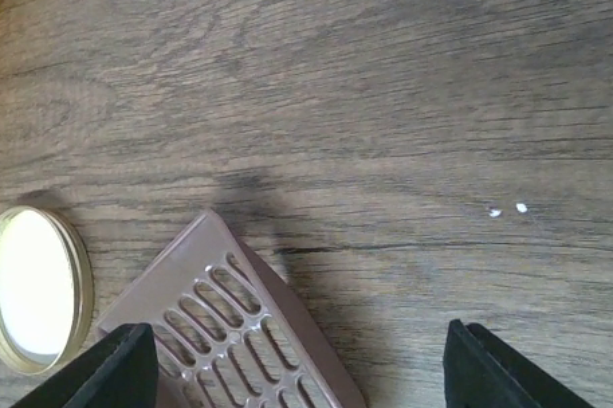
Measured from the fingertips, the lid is 22.8 cm away.
